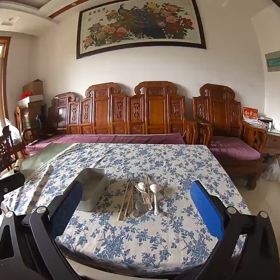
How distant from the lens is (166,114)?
1550 millimetres

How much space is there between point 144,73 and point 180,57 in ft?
1.715

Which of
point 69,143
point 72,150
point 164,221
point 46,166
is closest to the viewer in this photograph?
point 164,221

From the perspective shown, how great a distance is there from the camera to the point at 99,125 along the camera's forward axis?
67.19 inches

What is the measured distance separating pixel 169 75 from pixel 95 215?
5.346 ft

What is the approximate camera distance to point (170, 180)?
1.825ft

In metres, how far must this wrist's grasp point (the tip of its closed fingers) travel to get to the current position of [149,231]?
0.297

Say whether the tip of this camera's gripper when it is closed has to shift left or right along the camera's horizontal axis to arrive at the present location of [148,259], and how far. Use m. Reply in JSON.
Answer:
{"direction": "right", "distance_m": 0.026}

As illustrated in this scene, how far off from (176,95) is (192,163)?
1.064 metres

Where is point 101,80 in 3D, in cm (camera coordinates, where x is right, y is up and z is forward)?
(-52.9, 83.2, 164.6)

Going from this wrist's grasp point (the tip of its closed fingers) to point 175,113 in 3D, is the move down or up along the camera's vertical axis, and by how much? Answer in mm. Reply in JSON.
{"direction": "up", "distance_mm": 367}

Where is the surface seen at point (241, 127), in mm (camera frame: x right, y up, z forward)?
(1302, 174, 1345)

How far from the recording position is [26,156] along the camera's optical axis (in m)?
1.392

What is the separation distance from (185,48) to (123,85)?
970 mm

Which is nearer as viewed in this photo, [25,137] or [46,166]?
[46,166]

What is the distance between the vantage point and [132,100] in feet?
5.284

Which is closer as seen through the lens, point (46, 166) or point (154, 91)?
point (46, 166)

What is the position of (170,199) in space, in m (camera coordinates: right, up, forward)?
(0.115, -0.218, 0.447)

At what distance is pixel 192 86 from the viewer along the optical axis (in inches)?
58.42

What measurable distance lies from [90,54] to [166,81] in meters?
1.151

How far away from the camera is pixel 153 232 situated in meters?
0.315

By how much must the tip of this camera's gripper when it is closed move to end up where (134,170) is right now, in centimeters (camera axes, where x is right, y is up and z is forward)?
(-2.4, -11.0, 51.9)

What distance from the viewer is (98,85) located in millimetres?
1633

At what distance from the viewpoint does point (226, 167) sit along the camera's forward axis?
3.112ft

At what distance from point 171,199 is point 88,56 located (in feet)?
6.596

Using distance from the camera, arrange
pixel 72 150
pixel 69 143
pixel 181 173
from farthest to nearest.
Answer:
pixel 69 143 > pixel 72 150 > pixel 181 173

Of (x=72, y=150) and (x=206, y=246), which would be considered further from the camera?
(x=72, y=150)
